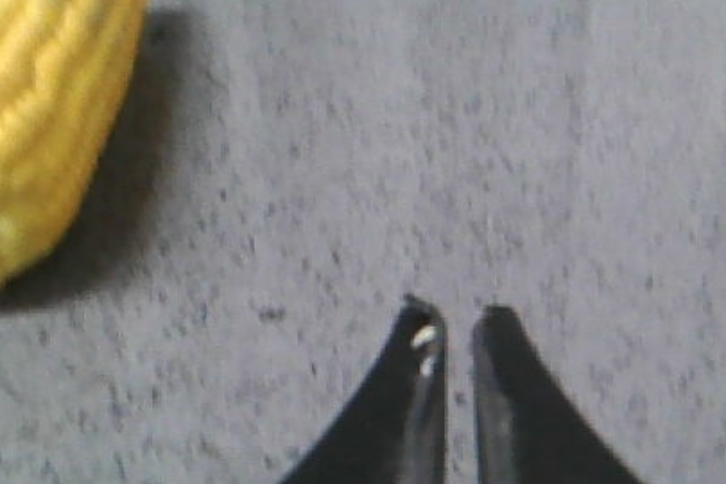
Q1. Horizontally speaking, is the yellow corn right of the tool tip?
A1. No.

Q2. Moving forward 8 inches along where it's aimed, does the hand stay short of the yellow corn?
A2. No.

